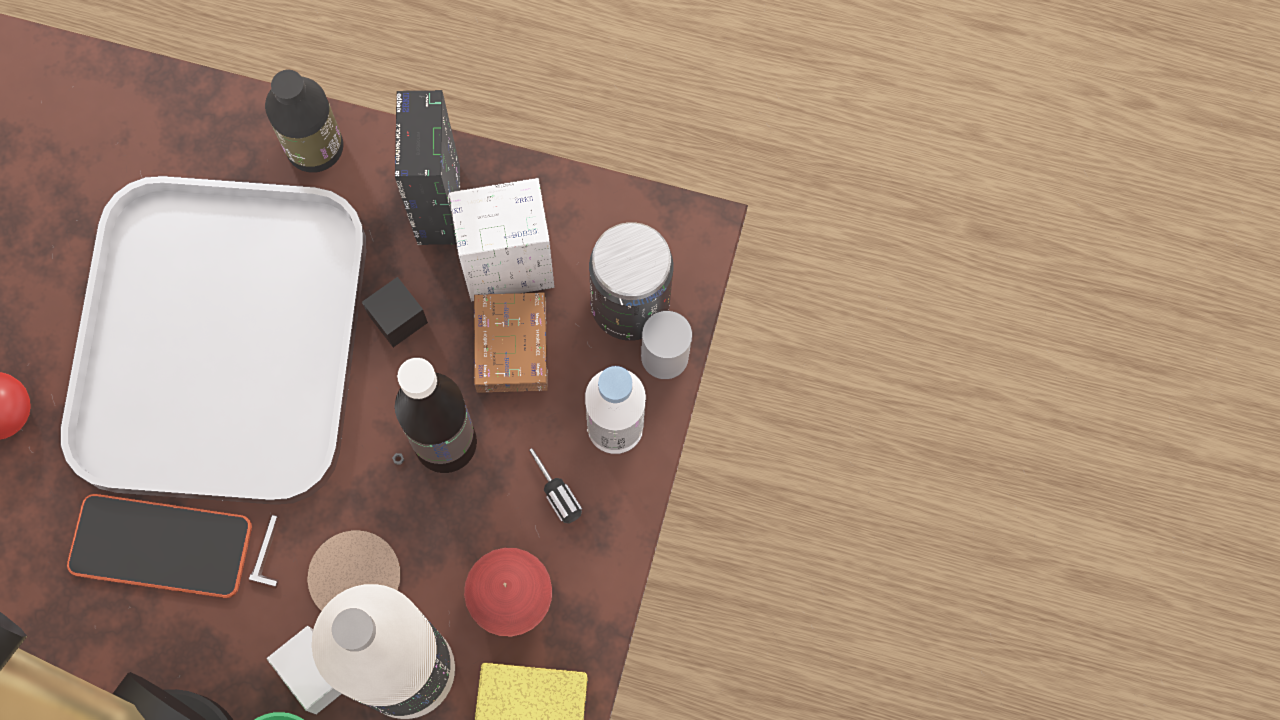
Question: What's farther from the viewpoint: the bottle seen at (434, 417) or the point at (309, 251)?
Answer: The point at (309, 251).

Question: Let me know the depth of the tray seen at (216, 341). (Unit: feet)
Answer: 5.0ft.

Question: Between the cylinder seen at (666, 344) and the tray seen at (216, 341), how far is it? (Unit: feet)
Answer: 1.4ft.

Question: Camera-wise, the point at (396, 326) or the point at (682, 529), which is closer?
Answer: The point at (396, 326).

